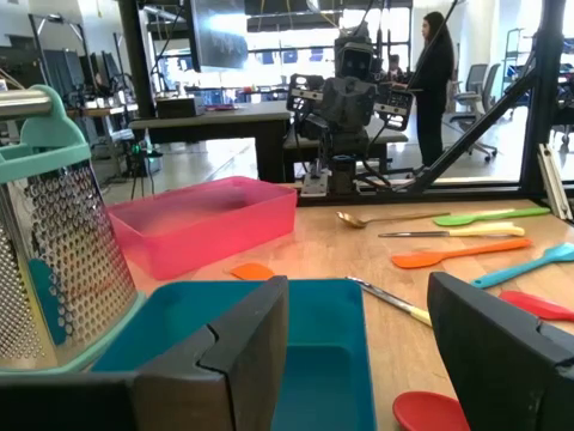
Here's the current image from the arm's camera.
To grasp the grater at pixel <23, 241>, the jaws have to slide left.
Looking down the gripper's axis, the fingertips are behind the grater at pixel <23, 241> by 19 centimetres.
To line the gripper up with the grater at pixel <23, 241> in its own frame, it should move 25 centimetres to the left and 7 centimetres down.
